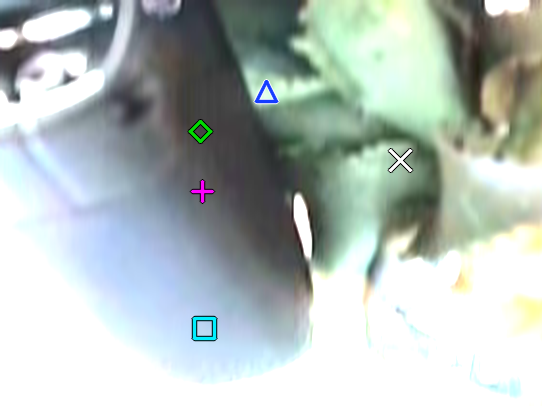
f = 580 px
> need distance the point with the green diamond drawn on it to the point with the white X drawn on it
1.0 in
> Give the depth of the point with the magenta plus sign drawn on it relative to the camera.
2.5 in
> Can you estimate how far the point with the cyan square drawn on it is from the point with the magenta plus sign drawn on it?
0.9 in
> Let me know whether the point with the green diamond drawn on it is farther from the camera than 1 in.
yes
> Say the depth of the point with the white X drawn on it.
2.8 in
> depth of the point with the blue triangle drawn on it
2.9 in
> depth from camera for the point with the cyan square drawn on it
3.1 in
